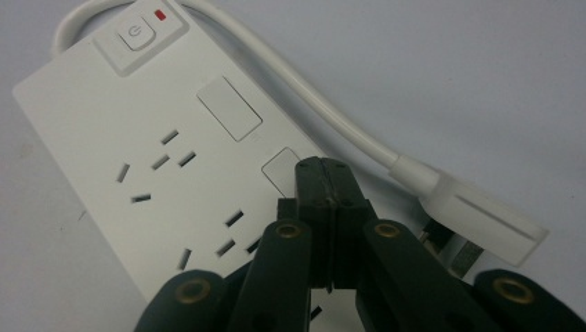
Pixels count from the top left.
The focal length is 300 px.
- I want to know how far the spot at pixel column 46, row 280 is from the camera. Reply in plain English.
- In this image, the depth of the spot at pixel column 46, row 280 is roughly 13.5 cm.
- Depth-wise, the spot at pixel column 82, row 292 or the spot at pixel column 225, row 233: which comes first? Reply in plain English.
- Comparing how far the spot at pixel column 82, row 292 and the spot at pixel column 225, row 233 are from the camera, the nearer is the spot at pixel column 225, row 233.
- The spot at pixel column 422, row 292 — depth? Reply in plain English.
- From the viewpoint of this photo, the spot at pixel column 422, row 292 is 5.3 cm away.
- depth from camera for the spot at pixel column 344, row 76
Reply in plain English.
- From the look of it, the spot at pixel column 344, row 76 is 15.4 cm from the camera.
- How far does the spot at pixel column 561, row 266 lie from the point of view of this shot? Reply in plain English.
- The distance from the camera to the spot at pixel column 561, row 266 is 12.5 cm.
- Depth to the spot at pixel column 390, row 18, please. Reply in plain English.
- The photo places the spot at pixel column 390, row 18 at a depth of 16.1 cm.
